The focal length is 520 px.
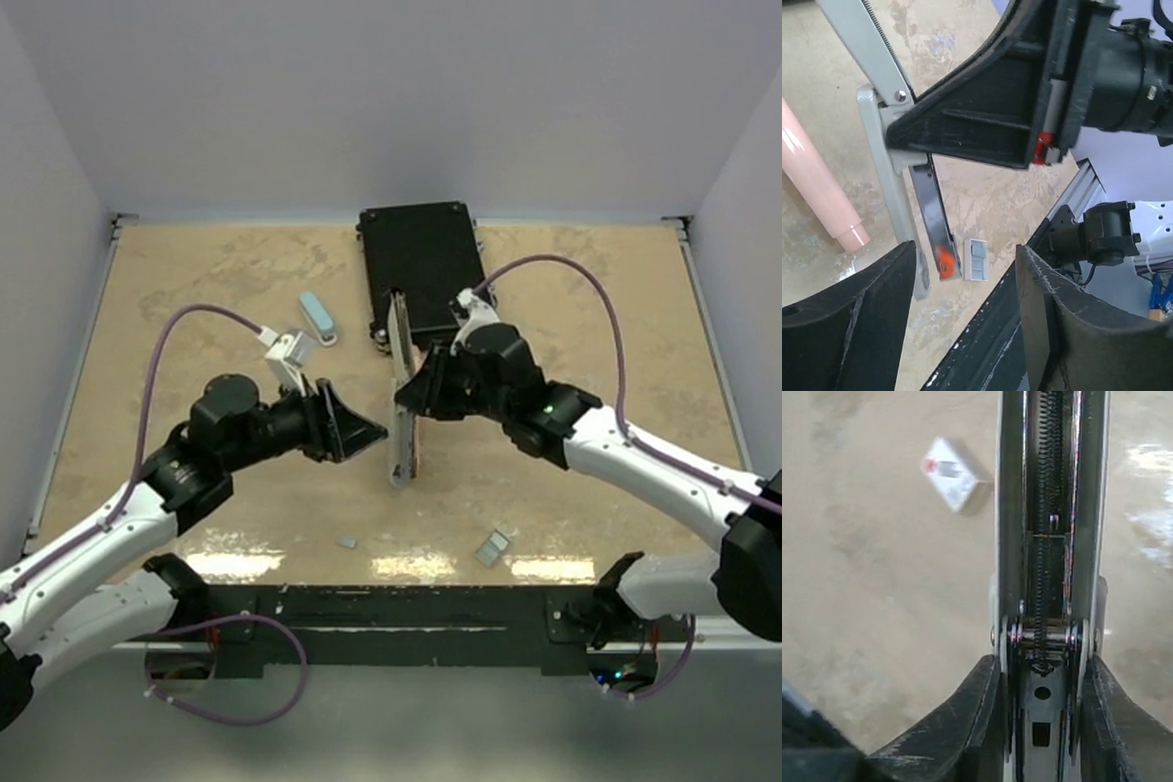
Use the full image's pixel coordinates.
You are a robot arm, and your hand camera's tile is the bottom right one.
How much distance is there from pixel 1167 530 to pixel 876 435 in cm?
28.7

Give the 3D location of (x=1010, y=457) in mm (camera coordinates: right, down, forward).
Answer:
(7, -27, 109)

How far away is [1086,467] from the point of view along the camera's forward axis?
109mm

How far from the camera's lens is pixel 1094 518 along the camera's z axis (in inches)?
4.37

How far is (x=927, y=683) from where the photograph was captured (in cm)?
42.1

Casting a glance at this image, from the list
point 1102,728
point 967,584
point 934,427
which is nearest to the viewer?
point 1102,728

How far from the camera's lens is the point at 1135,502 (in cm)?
30.0

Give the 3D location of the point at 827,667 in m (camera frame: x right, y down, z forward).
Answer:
(-0.142, 0.078, 0.517)

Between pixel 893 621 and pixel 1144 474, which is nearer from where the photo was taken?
pixel 1144 474

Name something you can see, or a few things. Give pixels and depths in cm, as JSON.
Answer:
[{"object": "bare metal rail", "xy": [1052, 478], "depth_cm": 11.0}]

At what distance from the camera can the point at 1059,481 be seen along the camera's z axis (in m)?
0.110

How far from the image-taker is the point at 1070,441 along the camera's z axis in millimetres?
108

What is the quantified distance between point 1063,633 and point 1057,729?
0.030 meters

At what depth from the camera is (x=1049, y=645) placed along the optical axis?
0.397 feet

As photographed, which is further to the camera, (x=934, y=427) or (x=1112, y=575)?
(x=934, y=427)

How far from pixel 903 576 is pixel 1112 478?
0.663 ft

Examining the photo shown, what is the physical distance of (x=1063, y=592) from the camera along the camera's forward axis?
11.7cm
